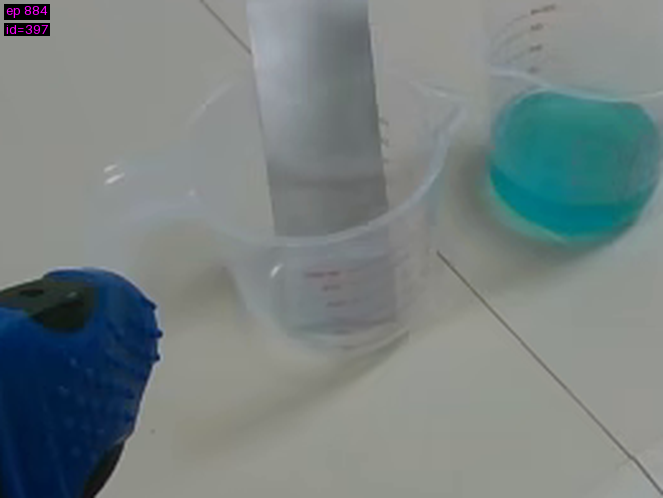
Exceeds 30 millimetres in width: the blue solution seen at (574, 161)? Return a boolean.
True
